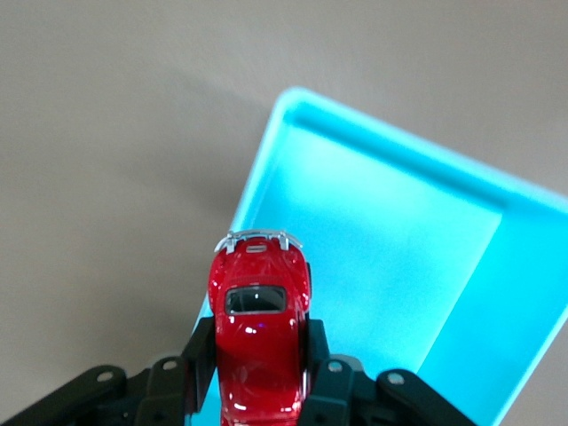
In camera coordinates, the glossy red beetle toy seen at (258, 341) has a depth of 5.5 in.
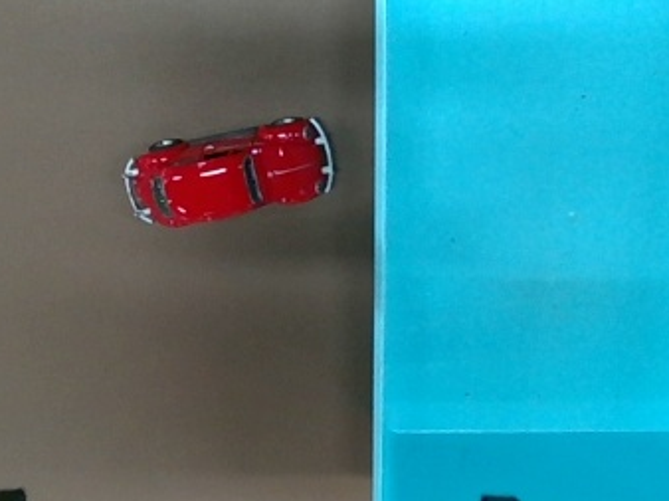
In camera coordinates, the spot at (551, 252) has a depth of 18.0 in.
